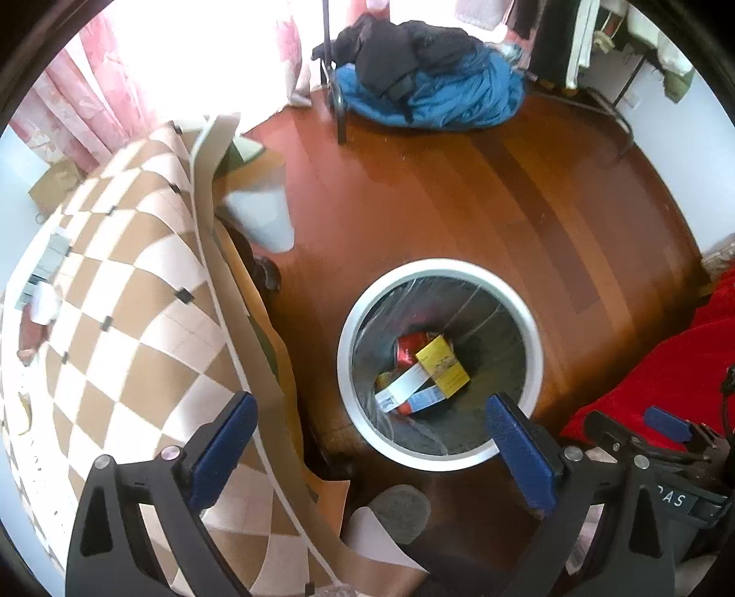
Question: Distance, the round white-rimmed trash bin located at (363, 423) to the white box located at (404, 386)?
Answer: 6.0 inches

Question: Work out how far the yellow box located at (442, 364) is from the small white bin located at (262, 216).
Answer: 16.3 inches

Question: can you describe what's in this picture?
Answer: a gripper hovers over a round lined bin holding a few small boxes and a red item, on a wooden floor between a table with a checkered cover and a red cloth, with a heap of clothes near a bright curtained window.

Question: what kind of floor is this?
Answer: shiny reddish-brown wood planks

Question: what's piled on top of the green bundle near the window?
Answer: the bundle is blue, with dark clothes on top

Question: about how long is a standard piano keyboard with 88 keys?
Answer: around 1.2 meters, or 4 feet

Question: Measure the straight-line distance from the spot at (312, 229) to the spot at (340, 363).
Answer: 17.3 inches

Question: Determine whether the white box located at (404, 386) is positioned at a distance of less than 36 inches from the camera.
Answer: yes

